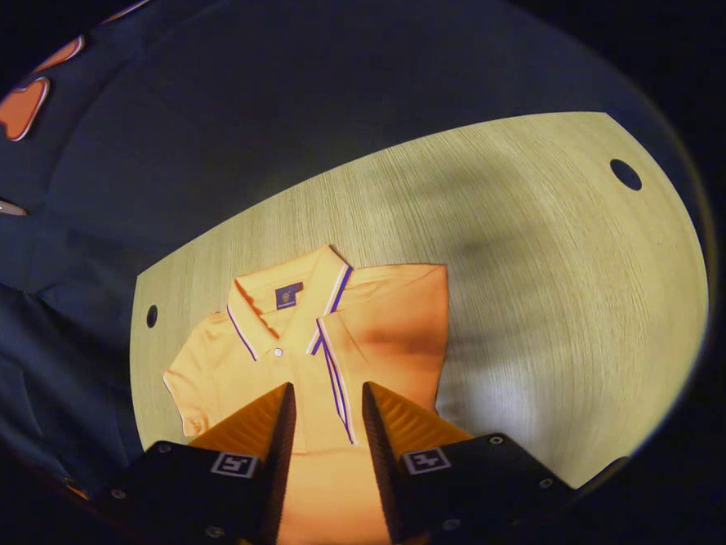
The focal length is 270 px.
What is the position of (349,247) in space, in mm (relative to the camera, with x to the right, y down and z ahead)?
(-15, -30, 285)

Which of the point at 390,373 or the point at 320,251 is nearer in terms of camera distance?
the point at 390,373

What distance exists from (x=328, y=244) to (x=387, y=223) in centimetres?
7.2

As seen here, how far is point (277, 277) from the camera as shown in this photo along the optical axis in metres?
0.293

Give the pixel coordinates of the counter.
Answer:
(571, 303)

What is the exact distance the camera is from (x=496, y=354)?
19.8cm

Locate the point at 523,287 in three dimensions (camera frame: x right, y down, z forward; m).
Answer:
(0.150, 0.014, 0.209)

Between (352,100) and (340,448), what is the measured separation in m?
0.398

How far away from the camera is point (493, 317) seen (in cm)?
21.0

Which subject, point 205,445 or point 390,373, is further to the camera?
point 390,373

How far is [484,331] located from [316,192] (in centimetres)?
27.3

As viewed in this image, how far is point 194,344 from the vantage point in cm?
31.6

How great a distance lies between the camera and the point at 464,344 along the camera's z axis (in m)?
0.212

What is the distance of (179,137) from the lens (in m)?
0.190

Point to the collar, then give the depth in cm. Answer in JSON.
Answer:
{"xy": [285, 303], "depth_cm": 27.8}

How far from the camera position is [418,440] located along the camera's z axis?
8.3 cm

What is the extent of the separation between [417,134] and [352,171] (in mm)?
106

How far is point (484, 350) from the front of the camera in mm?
204

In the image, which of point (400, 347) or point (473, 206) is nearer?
point (400, 347)

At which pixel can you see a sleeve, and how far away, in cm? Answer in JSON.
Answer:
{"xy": [195, 385], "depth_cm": 29.2}
